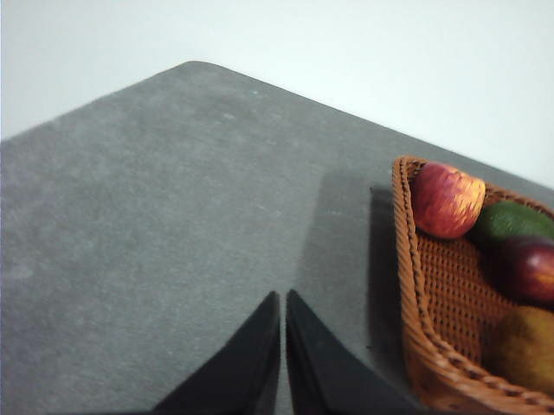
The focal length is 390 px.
If the robot kept only the right half of the image, would the part of the wicker basket at (415, 328) still be visible?
=> yes
To back away from the kiwifruit at (525, 346), should the gripper move toward the left or right side of the image?
=> left
